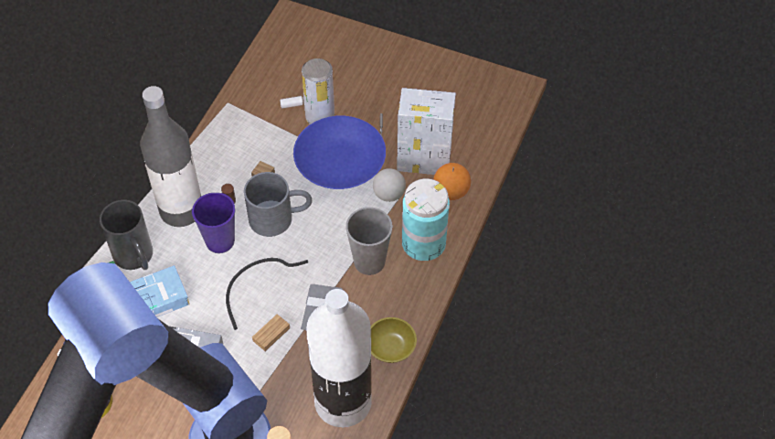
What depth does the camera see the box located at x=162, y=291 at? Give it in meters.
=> 1.84 m
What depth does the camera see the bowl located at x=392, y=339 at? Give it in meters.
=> 1.83 m
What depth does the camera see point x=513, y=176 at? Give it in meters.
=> 2.78 m
